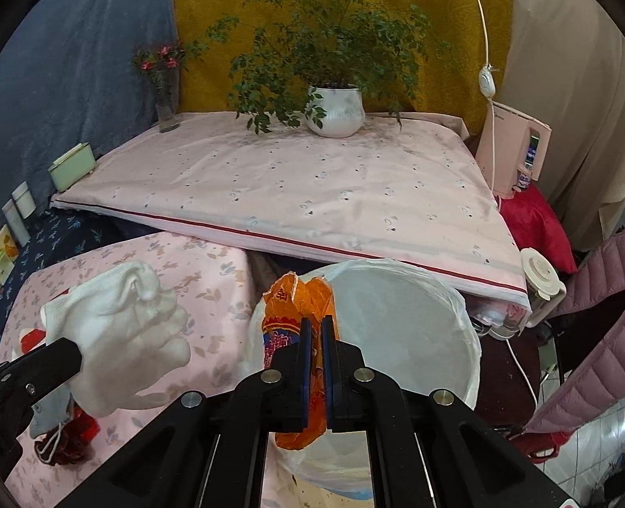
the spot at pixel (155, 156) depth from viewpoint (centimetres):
64.2
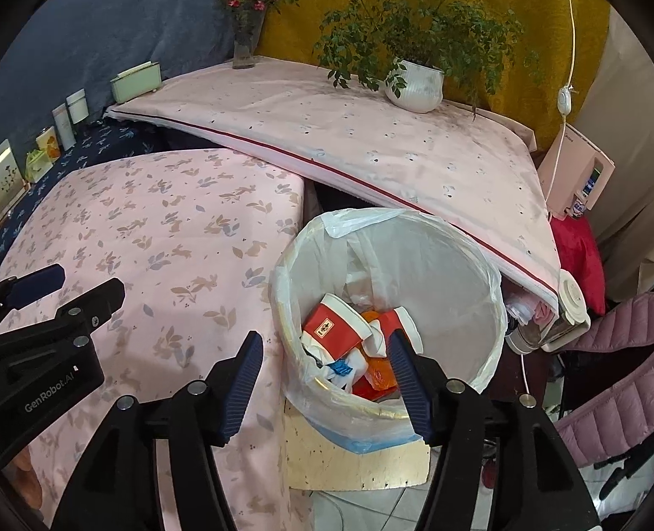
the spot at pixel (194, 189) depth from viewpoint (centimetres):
34.1
